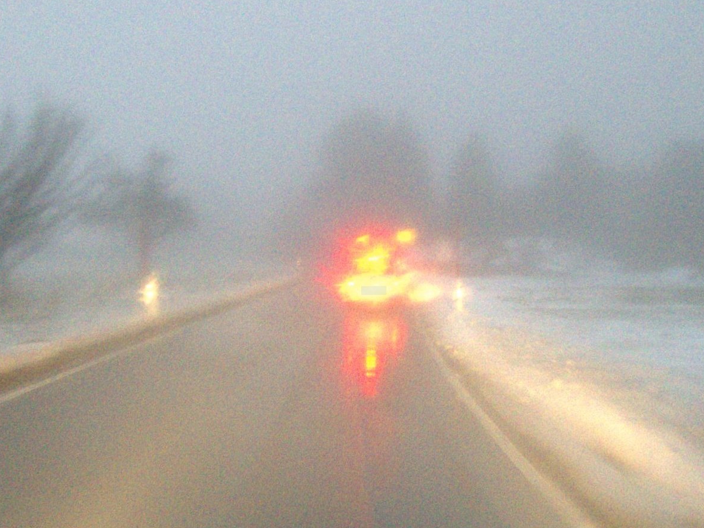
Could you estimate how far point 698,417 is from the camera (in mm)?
9070

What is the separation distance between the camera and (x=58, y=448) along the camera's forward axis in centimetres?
740

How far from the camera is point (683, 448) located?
7.61 meters

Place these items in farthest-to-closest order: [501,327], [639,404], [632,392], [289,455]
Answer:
1. [501,327]
2. [632,392]
3. [639,404]
4. [289,455]

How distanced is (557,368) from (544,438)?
3.65 meters

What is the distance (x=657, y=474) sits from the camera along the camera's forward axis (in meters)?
7.43

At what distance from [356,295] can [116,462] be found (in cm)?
1978

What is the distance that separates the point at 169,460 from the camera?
23.4ft

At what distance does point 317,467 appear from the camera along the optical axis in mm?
6856

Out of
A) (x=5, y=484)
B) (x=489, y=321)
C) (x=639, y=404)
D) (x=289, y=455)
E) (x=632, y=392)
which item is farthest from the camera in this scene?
(x=489, y=321)

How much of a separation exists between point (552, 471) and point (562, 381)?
3.79 meters

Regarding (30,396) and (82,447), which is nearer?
(82,447)

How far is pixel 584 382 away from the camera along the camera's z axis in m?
10.8

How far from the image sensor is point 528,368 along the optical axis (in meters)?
12.6

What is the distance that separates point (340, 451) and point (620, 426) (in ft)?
8.99

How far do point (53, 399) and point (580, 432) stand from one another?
528cm

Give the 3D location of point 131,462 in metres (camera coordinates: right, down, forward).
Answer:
(-1.61, 1.37, 6.97)

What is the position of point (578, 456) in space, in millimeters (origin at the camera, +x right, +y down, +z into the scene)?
(1849, 1492, 7976)

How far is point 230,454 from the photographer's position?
24.1 feet

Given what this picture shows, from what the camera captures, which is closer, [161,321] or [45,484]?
[45,484]

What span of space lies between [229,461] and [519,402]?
15.0 feet

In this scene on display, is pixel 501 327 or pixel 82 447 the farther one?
pixel 501 327

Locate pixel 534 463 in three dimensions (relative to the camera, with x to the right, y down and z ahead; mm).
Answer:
(1388, 1446, 7429)
